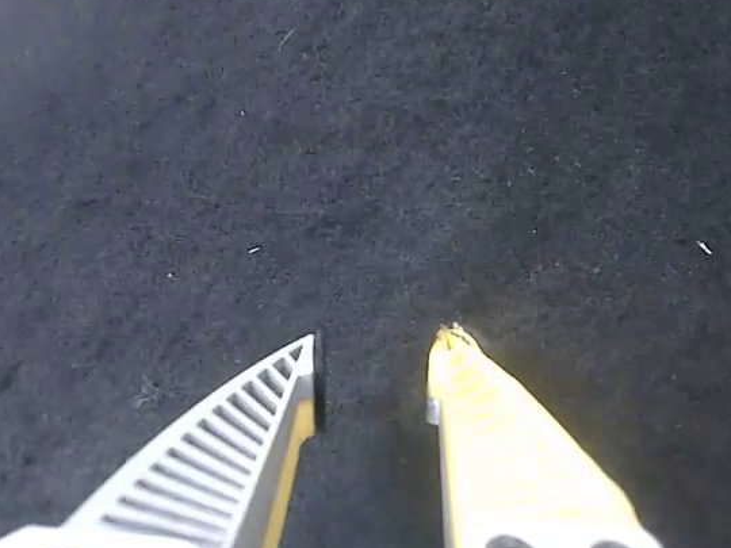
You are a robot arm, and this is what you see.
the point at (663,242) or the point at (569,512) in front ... The point at (569,512)
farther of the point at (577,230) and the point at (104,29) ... The point at (104,29)
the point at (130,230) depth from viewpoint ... 171 mm
